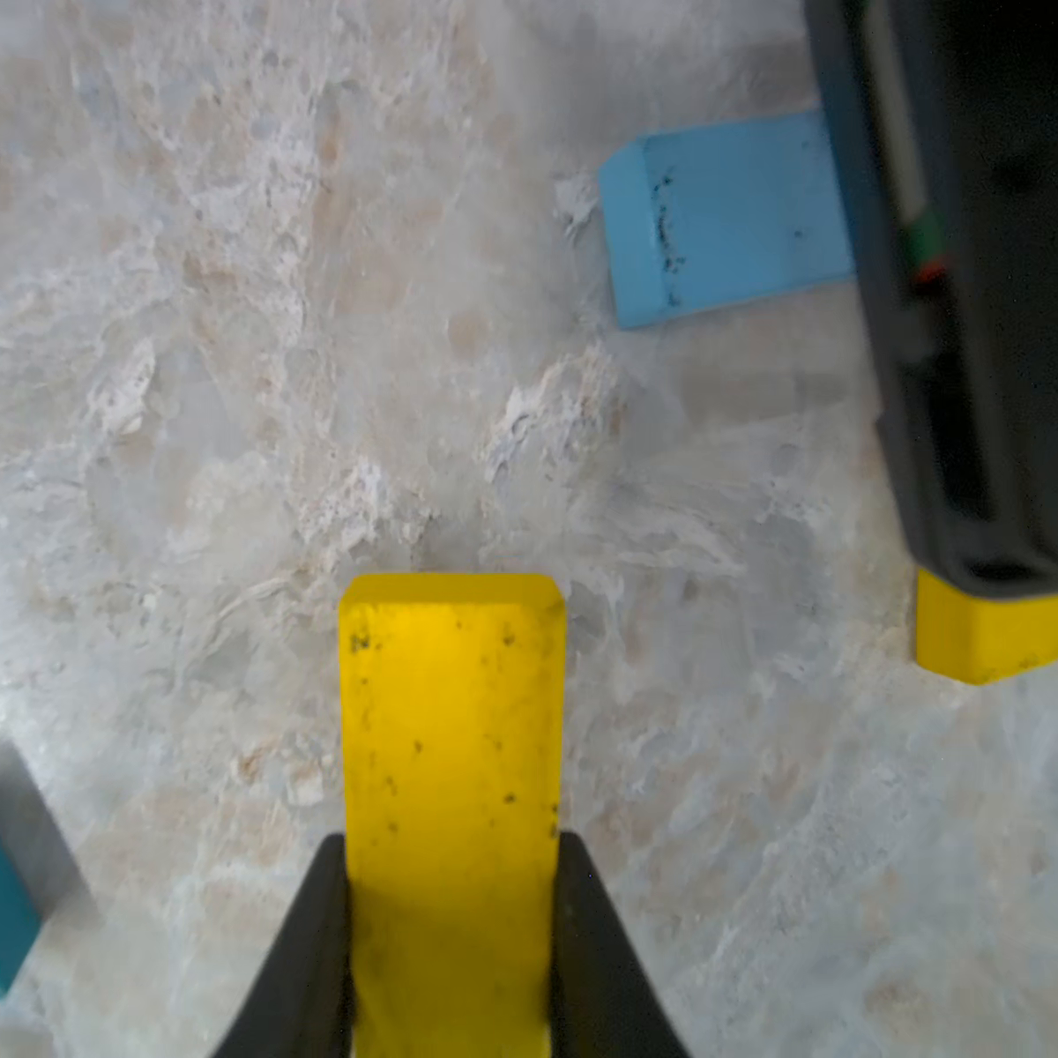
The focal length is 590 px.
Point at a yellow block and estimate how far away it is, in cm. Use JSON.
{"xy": [450, 644], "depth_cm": 7.4}
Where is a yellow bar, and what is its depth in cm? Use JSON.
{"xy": [985, 641], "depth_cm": 13.7}
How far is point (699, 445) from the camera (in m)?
0.128
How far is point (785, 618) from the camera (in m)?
0.140
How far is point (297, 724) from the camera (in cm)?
11.2
